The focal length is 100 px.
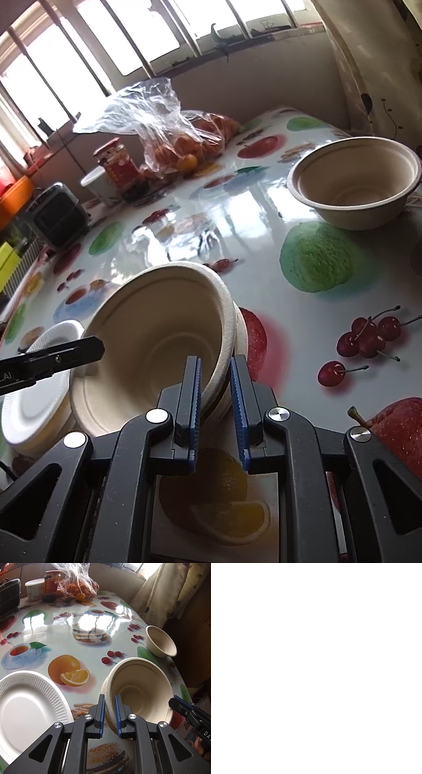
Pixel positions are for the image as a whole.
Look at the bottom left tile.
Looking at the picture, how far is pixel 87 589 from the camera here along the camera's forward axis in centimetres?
31.3

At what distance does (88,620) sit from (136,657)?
8.09 inches

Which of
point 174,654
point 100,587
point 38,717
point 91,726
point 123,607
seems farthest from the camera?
point 100,587

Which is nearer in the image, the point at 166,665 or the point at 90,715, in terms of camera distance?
the point at 90,715

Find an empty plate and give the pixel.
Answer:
(23,712)

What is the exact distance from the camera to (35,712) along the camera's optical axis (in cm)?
12.0

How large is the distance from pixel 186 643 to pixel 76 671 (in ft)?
3.240

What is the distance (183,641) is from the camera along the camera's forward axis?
2.330ft

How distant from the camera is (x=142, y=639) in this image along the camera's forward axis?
1.047ft

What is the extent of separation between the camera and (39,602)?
26.2cm

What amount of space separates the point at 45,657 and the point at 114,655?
0.157 meters

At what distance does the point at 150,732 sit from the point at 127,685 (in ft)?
0.368

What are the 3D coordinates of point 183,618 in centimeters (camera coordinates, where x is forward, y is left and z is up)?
(64.9, -74.7, 49.6)

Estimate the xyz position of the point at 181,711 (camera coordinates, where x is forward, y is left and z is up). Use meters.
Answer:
(0.114, -0.121, -0.068)

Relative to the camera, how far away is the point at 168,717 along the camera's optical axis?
127 mm

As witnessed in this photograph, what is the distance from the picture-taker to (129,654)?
25.9cm

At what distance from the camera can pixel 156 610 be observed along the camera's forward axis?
18.31 inches

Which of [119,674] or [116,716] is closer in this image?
[116,716]
